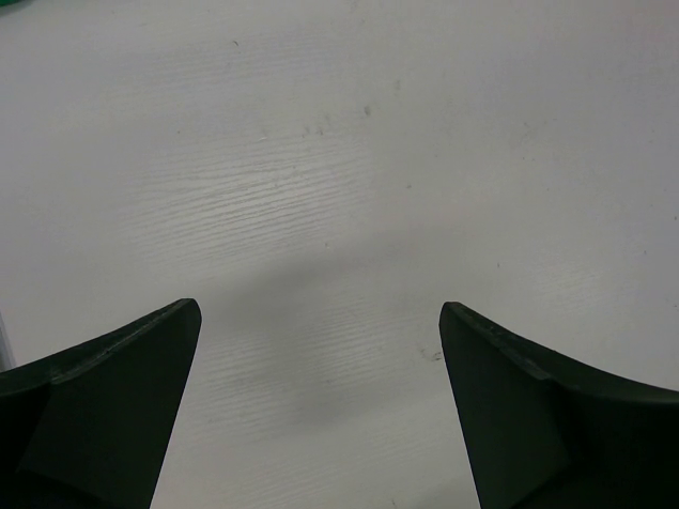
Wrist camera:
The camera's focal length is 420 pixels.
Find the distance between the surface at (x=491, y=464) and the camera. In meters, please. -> 0.102 meters.
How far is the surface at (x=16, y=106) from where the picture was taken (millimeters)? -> 268 millimeters.
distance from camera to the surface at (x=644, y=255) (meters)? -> 0.341 meters.
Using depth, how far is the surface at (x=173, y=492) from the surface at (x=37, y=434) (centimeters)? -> 26.9 centimeters.
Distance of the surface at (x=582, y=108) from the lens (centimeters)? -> 32.9 centimeters.
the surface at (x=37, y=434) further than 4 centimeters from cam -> Yes.
